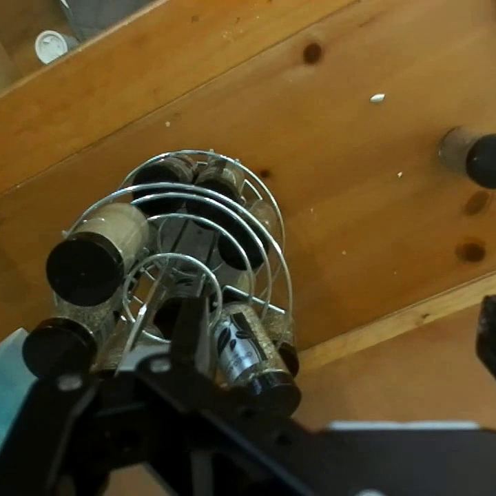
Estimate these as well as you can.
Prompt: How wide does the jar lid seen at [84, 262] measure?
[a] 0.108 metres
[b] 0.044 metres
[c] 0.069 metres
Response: b

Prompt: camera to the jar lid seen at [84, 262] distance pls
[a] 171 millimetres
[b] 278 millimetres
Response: b

